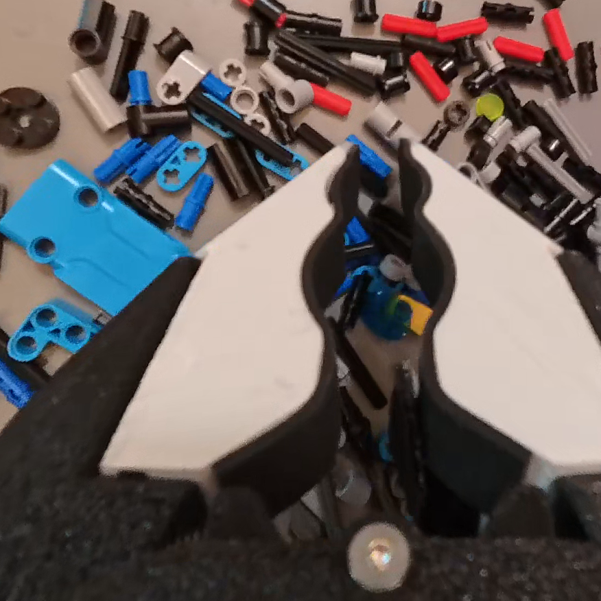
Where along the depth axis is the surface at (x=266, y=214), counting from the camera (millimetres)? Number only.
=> 106
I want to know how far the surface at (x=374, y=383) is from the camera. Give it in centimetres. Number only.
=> 16.5
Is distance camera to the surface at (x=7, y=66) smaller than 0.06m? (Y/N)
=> N
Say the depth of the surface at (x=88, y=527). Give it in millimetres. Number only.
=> 67
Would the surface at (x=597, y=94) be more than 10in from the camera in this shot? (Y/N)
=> N
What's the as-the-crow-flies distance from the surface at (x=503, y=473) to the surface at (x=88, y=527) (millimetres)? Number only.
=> 46
